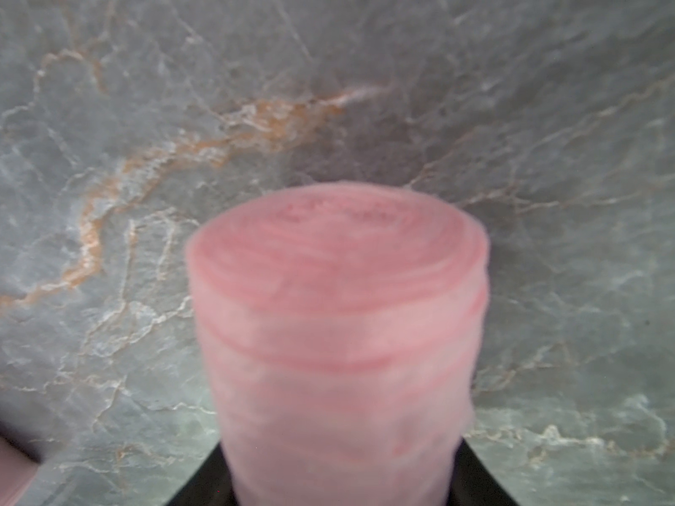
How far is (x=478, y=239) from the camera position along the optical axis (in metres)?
0.07

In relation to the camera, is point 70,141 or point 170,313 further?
point 170,313

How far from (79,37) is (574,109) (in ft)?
0.37

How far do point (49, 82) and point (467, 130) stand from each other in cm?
10.4

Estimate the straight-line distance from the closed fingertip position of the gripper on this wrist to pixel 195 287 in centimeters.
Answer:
5.9

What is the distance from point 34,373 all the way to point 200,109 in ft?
0.46

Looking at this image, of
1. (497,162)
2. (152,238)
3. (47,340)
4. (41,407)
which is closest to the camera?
(497,162)

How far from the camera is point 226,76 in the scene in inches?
2.56

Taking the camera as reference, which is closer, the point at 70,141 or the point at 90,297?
the point at 70,141

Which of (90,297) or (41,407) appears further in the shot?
(41,407)

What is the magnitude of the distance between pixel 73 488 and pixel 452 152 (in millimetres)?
258

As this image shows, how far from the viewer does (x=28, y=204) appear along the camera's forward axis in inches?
3.46

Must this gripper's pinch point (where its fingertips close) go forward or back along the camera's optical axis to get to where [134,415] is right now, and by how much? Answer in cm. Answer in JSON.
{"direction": "forward", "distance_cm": 3.1}

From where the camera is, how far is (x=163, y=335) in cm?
10.3

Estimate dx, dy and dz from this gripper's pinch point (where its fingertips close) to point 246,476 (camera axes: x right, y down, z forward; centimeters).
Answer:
(-2.1, -0.3, -3.2)

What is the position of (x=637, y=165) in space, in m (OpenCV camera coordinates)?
(0.064, -0.018, 0.060)

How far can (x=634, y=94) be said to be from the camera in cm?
5.5

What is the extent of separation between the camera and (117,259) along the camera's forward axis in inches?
3.61

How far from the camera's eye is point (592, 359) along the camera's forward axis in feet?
0.27

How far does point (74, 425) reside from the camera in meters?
0.14

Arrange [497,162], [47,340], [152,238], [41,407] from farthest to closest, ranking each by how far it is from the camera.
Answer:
[41,407], [47,340], [152,238], [497,162]

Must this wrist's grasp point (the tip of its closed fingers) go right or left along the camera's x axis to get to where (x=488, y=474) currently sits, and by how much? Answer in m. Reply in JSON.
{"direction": "right", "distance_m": 0.032}

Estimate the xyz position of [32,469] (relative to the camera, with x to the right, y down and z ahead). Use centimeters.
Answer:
(-16.7, 11.1, 15.8)

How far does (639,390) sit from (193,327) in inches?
5.48

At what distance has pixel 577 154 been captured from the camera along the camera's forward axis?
61mm

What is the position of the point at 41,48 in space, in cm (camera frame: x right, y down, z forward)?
(-7.2, -4.6, 6.8)

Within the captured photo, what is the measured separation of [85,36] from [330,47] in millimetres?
59
